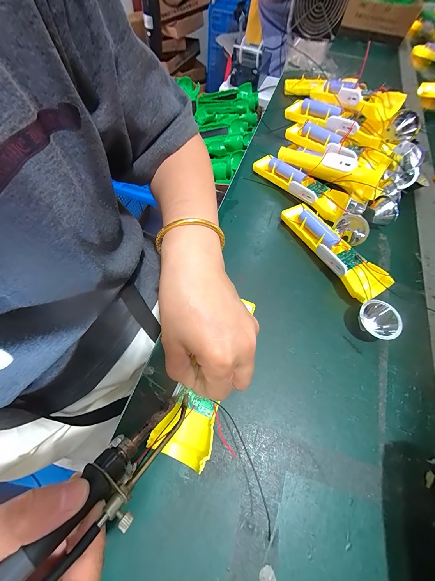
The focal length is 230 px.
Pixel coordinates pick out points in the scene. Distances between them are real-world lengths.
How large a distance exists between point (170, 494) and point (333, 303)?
264mm

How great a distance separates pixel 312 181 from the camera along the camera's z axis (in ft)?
1.166

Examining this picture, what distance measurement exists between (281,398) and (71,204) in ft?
0.851

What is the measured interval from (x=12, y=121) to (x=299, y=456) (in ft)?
1.087

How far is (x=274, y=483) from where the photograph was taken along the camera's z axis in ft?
0.668

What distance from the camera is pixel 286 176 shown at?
0.362 meters

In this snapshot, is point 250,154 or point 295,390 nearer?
point 295,390

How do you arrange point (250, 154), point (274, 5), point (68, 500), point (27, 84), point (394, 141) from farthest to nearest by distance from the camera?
1. point (274, 5)
2. point (250, 154)
3. point (394, 141)
4. point (27, 84)
5. point (68, 500)

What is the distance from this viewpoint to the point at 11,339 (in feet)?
0.607

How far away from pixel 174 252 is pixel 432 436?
304mm

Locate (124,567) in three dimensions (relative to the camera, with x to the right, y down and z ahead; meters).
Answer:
(-0.070, 0.209, 0.174)

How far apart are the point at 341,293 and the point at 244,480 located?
23.2 centimetres

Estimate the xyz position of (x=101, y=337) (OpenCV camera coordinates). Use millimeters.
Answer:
(-142, 58, 282)

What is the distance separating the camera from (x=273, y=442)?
21.8 centimetres

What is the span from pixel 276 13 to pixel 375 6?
53.7cm

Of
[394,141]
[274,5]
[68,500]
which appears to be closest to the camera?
[68,500]

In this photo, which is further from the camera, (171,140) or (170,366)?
(171,140)

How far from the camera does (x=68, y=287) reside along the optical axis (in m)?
0.214

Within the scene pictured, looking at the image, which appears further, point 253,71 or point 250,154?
point 253,71

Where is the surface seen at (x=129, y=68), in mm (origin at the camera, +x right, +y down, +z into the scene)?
(-69, -175, 181)

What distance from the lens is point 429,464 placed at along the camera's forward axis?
0.214 meters

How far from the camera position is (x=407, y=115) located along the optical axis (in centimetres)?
31.9

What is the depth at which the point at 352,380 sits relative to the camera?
24.8 cm
